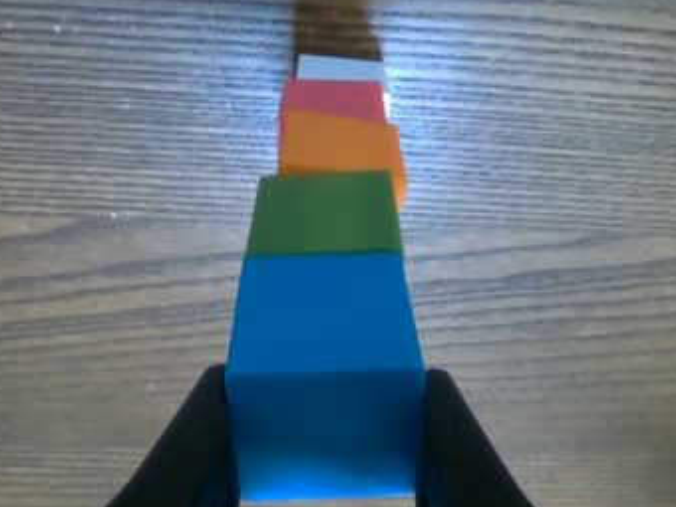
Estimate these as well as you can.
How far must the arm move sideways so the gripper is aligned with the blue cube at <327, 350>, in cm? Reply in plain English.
The lateral move that lines the hand up with the blue cube at <327, 350> is 0.1 cm left.
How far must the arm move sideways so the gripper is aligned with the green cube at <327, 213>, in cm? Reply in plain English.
The lateral move that lines the hand up with the green cube at <327, 213> is 0.2 cm left.
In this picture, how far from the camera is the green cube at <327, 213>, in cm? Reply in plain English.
The camera sees the green cube at <327, 213> at a depth of 11.1 cm.
